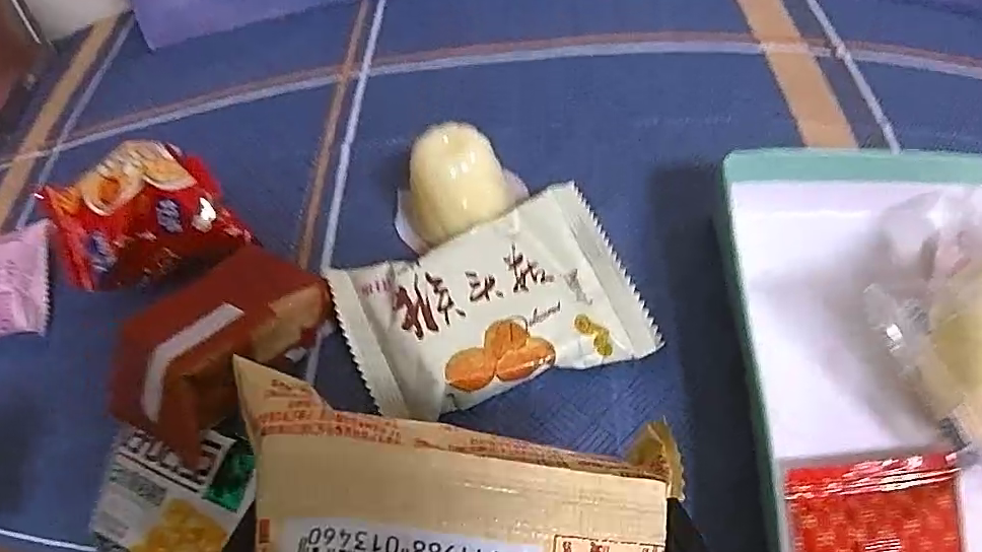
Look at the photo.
1. If this photo were mirrored horizontally, which would appear on the right, the cream packet at (530, 290) or the red packet at (880, 524)?
the cream packet
2. Suppose scene points in front of the lens get negative z values. Which object's z is the maximum of the two, the tan barcode packet at (411, 547) or the red packet at (880, 524)?
the tan barcode packet
3. Knock the cream packet at (530, 290) into the red packet at (880, 524): which way does the red packet at (880, 524) go on camera, left or right?
right
4. Is `depth(the cream packet at (530, 290)) - depth(the tan barcode packet at (411, 547))` negative or positive?
positive
